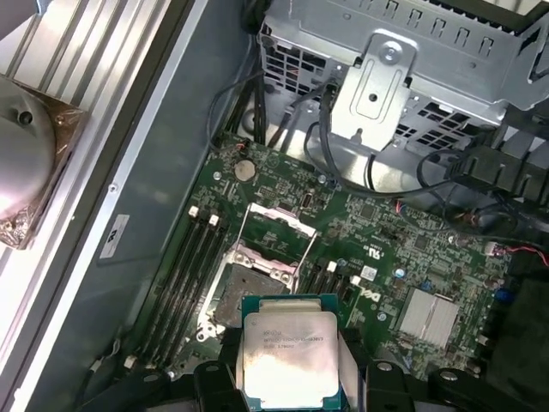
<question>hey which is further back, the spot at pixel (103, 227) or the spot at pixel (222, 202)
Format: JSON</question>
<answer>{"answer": "spot at pixel (222, 202)"}</answer>
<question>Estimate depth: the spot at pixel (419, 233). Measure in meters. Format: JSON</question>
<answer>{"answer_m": 0.322}</answer>
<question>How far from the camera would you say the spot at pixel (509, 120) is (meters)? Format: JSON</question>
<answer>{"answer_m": 0.246}</answer>
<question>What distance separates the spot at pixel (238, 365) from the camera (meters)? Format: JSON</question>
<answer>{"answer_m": 0.124}</answer>
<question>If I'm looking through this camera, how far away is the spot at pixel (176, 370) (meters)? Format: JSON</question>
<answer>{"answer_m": 0.316}</answer>
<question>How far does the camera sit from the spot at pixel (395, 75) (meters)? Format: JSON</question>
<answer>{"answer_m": 0.250}</answer>
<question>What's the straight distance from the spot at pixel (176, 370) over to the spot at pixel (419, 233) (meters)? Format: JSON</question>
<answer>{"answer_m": 0.263}</answer>
